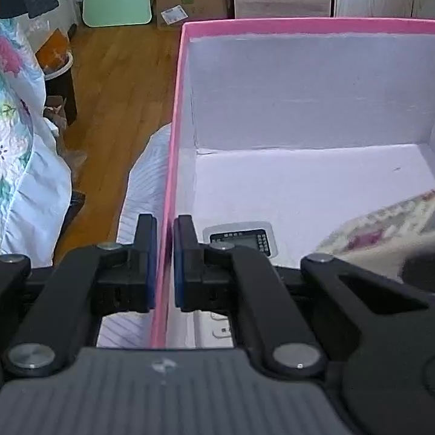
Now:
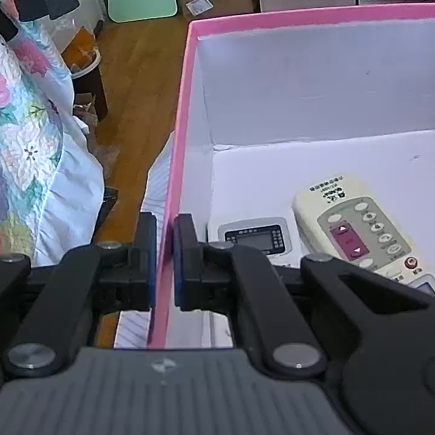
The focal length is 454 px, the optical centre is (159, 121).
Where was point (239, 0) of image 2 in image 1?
[214, 12]
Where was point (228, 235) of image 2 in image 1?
[213, 237]
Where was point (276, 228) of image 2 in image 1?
[261, 233]
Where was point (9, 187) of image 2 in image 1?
out of view
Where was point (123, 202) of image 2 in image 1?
[89, 206]
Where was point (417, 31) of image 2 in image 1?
[405, 46]
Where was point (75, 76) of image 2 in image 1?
[47, 78]
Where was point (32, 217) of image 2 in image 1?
out of view
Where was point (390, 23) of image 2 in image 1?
[379, 36]
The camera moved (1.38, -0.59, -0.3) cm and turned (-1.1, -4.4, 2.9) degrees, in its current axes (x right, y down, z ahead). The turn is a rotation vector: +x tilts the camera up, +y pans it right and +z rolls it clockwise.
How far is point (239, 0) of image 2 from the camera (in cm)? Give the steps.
In image 1: (214, 12)
Lens distortion: too large to triangulate
Depth: about 207.3 cm
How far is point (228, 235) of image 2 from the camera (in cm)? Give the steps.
In image 1: (213, 237)
Lens distortion: small
Without the rotation = (213, 237) rotated by (1.1, 4.4, -2.9) degrees = (254, 225)
Disparity in x = 254 - 228 = 26 px
Pixels from centre = 254 - 159 = 95 px
Depth = (focal length * move right - pixels from centre * move ahead) / disparity = (454 * 1.38 - 95 * (-0.3)) / 26 = (626.52 - (-28.5)) / 26 = 655.02 / 26 = 25.2 cm
